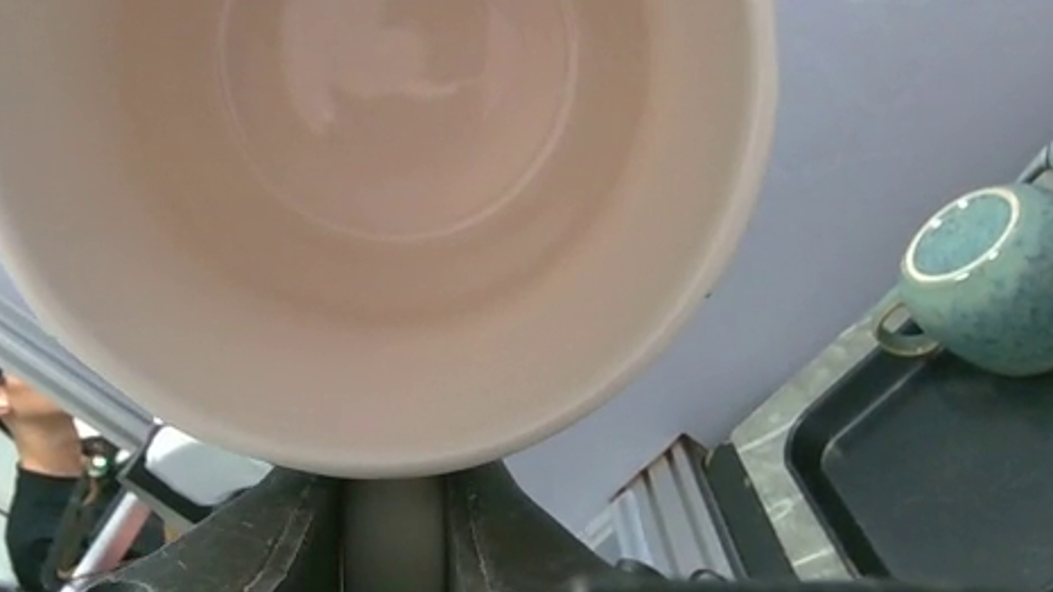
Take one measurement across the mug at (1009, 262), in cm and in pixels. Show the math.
Actual size ≈ 11.3 cm
Edges: (989, 372), (1024, 183)
Apparent size = √((1024 − 989)² + (372 − 183)²) = 192 px
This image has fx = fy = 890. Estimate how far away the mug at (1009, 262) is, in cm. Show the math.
Distance from the camera = focal length × actual size ÷ apparent size = 890 × 11.3 ÷ 192 = 52.4 cm
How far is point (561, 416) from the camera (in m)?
0.111
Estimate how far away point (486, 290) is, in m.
0.137
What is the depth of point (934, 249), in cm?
54.7
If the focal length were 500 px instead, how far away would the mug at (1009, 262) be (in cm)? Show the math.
Distance from the camera = focal length × actual size ÷ apparent size = 500 × 11.3 ÷ 192 = 29.4 cm
